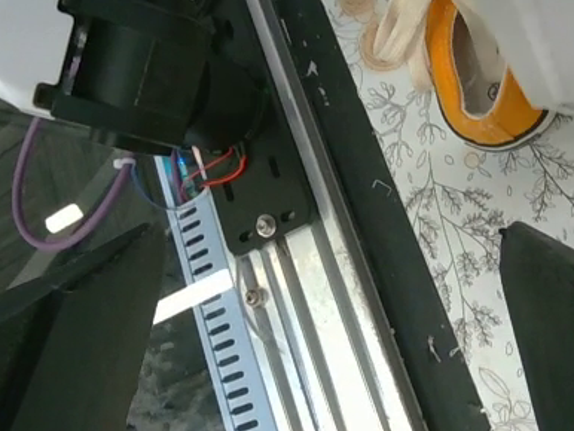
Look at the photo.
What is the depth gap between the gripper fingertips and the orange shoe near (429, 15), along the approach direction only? 6.6 in
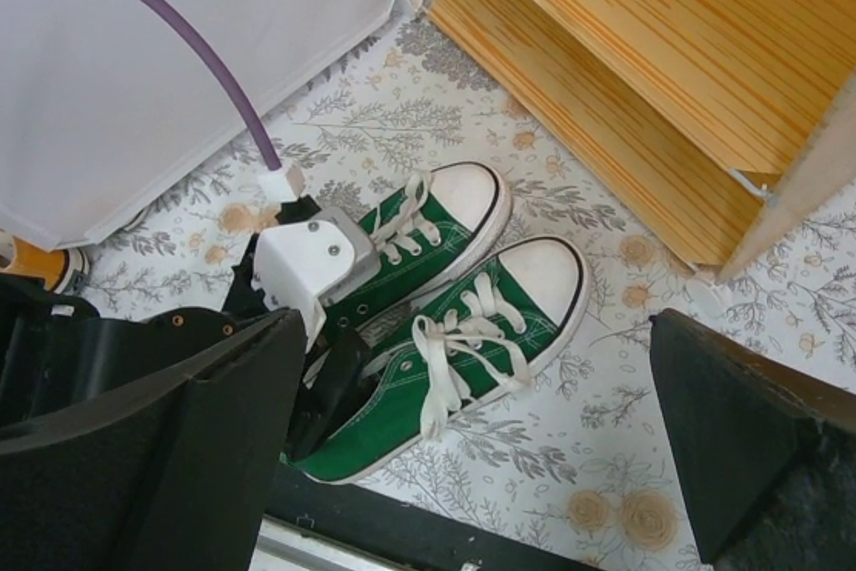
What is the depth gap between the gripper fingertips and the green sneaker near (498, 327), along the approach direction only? 6.1 in
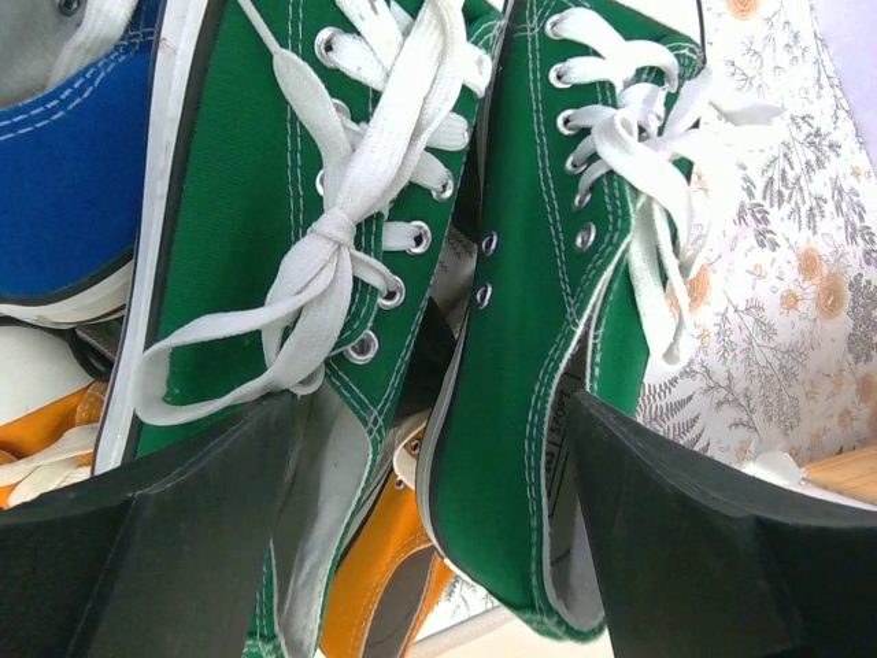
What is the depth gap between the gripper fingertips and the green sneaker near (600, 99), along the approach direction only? 3.3 in
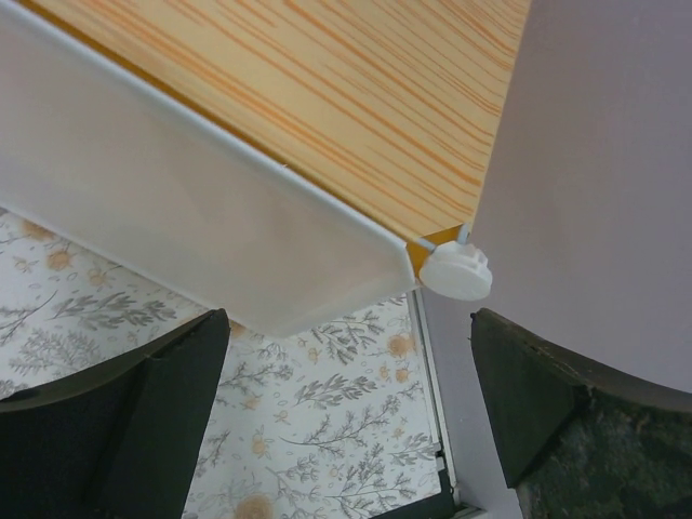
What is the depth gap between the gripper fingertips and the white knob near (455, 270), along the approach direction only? 1.9 in
